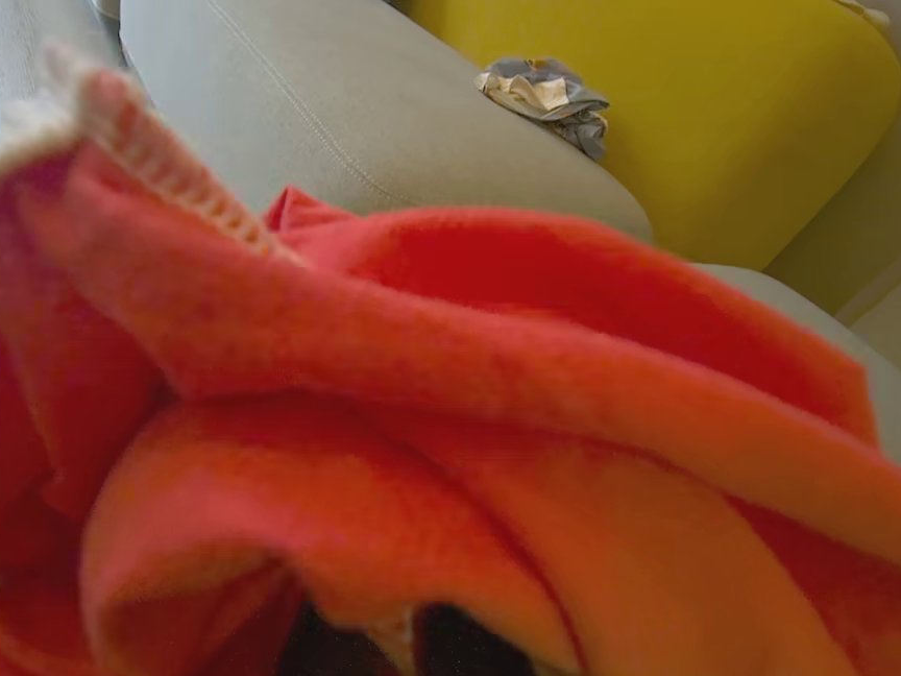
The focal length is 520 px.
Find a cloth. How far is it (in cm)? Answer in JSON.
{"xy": [533, 87], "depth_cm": 72.7}
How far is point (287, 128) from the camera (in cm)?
57.4
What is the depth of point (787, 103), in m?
0.674
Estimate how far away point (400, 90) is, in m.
0.659
